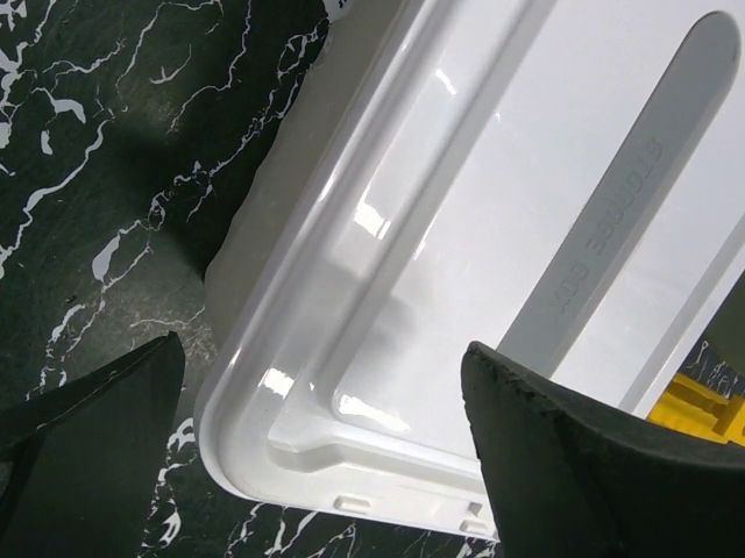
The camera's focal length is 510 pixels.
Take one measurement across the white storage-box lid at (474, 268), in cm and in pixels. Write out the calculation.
True size ≈ 26.9 cm
Edges: (210, 268), (743, 268)
Size in the image = 743 - 210 = 533 px
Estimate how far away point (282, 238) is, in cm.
15.3
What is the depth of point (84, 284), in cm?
27.1
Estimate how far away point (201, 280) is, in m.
0.30
